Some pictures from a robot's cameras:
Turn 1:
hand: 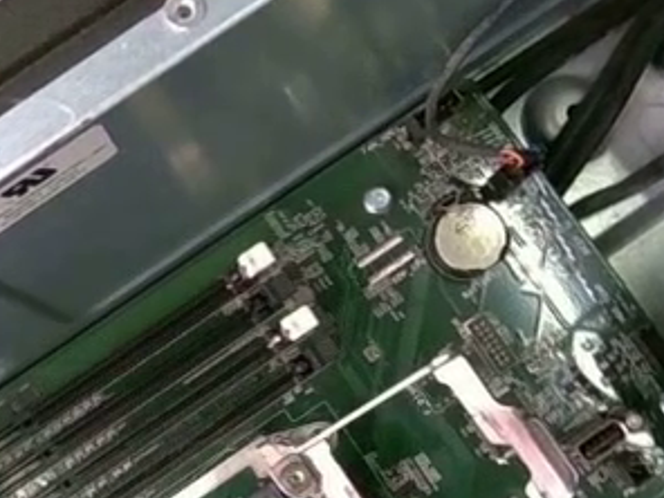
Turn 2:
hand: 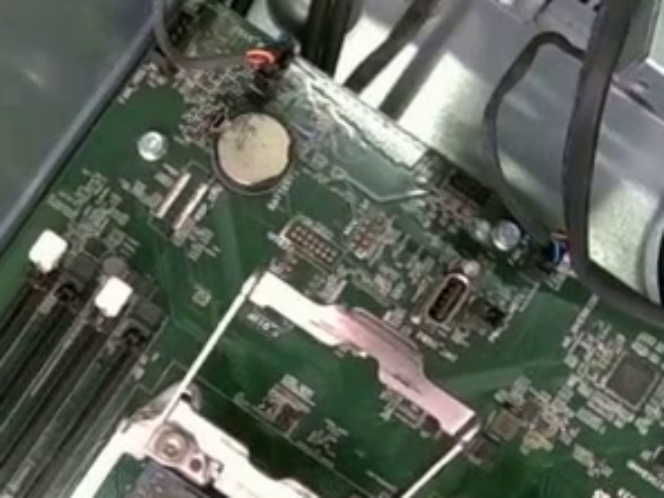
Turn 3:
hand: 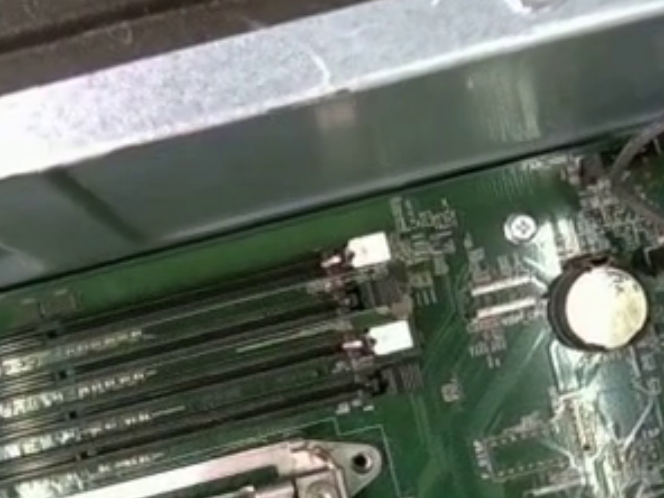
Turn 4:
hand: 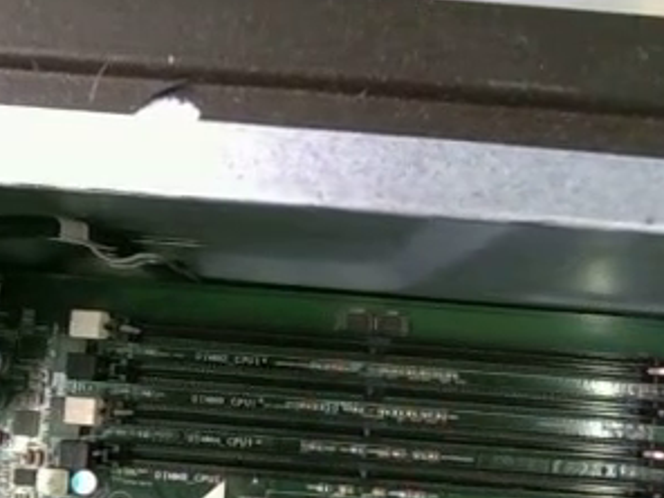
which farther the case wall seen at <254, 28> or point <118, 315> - point <118, 315>
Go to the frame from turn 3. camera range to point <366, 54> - 7.3 centimeters
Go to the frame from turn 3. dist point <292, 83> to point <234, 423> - 15.3 centimeters
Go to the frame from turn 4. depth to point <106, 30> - 7.5 centimeters
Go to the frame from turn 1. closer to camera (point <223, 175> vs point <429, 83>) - point <223, 175>
